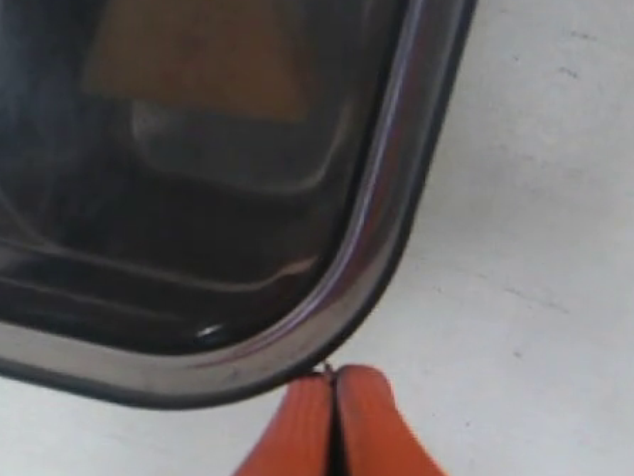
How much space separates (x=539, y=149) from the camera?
17.7 centimetres

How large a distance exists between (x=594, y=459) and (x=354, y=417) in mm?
130

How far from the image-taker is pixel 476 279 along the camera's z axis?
189 mm

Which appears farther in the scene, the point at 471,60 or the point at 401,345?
the point at 401,345

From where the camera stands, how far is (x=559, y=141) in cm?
17.6

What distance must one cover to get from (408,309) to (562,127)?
0.063m

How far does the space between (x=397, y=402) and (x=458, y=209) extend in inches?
2.35

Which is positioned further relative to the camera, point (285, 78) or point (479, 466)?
point (479, 466)

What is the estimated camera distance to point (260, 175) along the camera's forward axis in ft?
0.620

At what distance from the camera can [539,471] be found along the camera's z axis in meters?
0.200

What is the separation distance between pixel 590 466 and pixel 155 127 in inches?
6.04

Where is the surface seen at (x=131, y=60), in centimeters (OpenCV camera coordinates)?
(-4.9, -4.7, 18.7)

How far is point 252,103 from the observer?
0.185 m

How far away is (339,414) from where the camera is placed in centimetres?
9.8

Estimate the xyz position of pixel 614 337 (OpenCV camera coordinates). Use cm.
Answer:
(8.0, 2.7, 18.6)

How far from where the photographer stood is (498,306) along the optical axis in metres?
0.190

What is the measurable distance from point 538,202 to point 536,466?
0.254 ft

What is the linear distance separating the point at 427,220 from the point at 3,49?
122mm

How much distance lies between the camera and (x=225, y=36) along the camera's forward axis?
18.3cm

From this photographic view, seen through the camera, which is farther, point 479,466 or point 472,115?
point 479,466

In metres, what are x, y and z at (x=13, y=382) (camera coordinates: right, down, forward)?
(-0.093, 0.045, 0.221)
